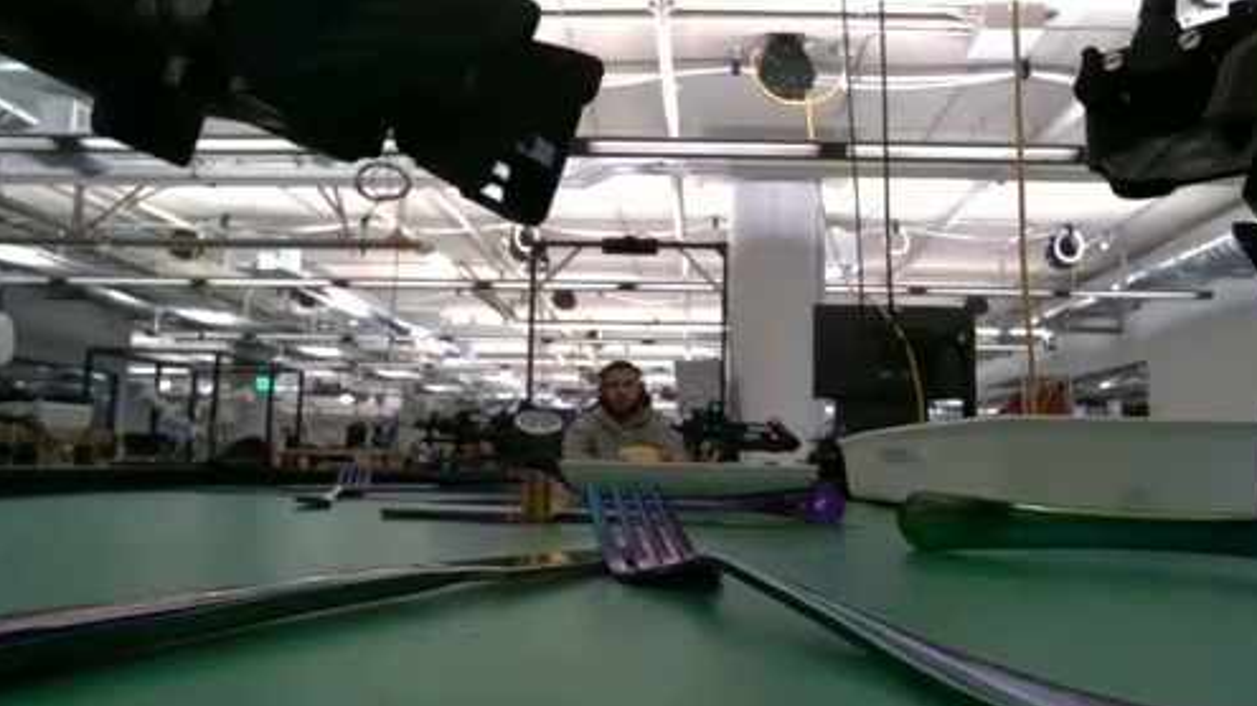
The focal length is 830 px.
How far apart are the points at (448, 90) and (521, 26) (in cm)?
7.1
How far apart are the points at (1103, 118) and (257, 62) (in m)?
0.234
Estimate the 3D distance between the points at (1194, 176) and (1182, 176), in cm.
0.4
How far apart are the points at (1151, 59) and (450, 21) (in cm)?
18.0
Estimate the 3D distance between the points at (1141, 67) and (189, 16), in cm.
28.0
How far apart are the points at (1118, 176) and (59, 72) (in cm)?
39.0
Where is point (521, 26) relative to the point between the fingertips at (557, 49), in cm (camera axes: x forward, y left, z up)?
-1.2, 0.7, 0.1
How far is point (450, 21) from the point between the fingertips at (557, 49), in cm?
2.7
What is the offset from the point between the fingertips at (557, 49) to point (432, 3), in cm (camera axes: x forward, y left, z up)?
-0.6, 3.0, 0.9
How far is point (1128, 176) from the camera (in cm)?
26.0
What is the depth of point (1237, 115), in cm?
15.6
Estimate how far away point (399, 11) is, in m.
0.209
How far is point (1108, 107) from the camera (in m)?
0.240
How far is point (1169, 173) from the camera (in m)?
0.257
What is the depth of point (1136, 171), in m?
0.256
